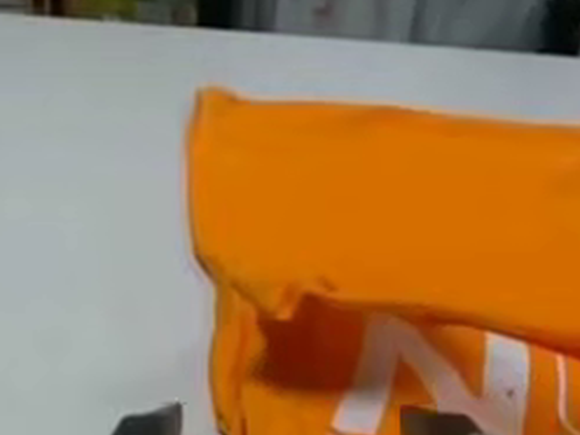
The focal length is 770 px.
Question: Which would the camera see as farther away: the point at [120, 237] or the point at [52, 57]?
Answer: the point at [52, 57]

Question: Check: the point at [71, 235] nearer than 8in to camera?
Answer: no

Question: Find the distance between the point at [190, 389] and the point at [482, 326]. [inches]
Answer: about 4.3in

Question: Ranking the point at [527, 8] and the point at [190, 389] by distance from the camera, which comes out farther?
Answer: the point at [527, 8]

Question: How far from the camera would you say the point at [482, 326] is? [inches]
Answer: about 11.1in

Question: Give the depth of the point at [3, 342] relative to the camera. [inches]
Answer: about 10.5in

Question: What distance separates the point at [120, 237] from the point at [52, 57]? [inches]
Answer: about 9.5in

